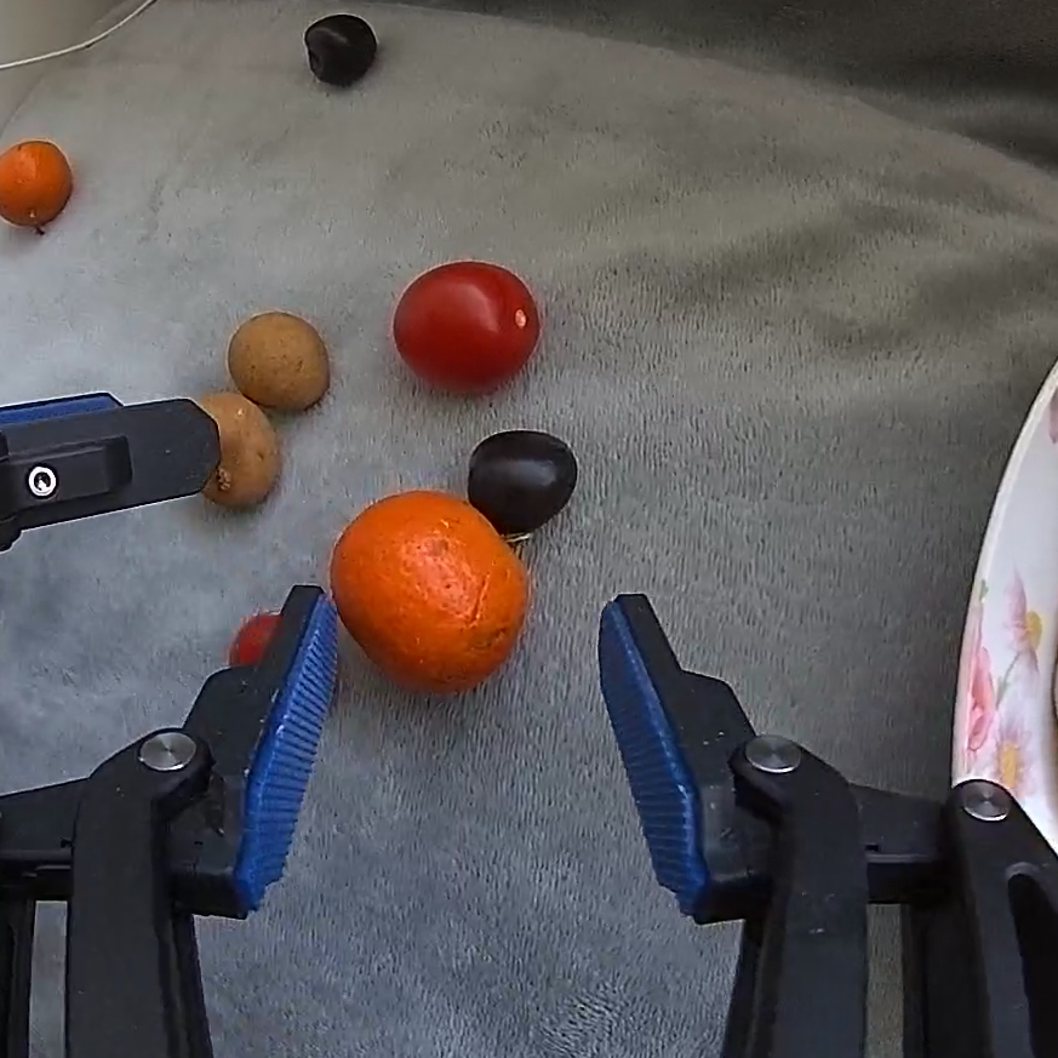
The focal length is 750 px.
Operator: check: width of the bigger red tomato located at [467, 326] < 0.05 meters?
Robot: Yes.
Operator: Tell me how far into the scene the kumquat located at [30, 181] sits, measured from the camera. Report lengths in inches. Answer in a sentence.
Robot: The kumquat located at [30, 181] is at a depth of 10.1 inches.
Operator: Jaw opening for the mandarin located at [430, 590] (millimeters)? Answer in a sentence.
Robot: The width across the mandarin located at [430, 590] works out to 35 millimeters.
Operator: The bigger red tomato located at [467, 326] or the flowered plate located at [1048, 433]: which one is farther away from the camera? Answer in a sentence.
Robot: Of the bigger red tomato located at [467, 326] and the flowered plate located at [1048, 433], the one with the larger depth is the bigger red tomato.
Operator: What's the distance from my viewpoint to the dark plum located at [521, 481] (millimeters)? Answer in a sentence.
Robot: The camera sees the dark plum located at [521, 481] at a depth of 153 millimeters.
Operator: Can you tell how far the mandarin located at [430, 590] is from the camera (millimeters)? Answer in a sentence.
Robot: Seen from the camera, the mandarin located at [430, 590] lies at a depth of 133 millimeters.
